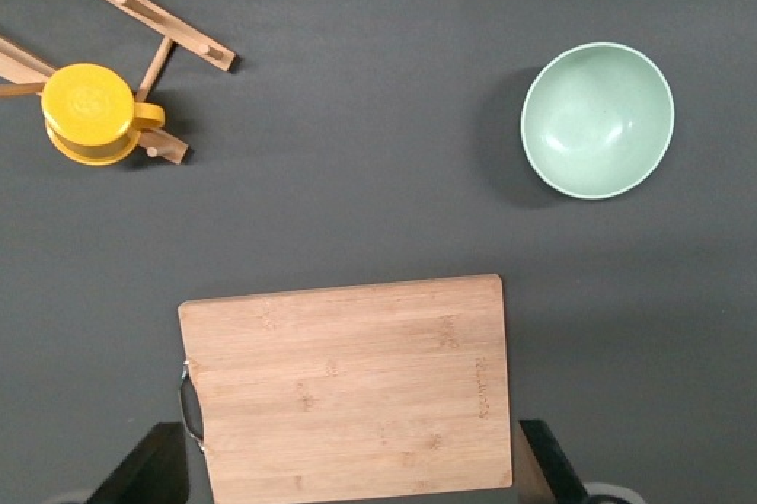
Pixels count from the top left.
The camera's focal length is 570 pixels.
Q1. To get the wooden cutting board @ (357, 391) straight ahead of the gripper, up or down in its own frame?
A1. Down.

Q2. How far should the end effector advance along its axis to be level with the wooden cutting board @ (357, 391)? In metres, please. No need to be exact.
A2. 0.42 metres.

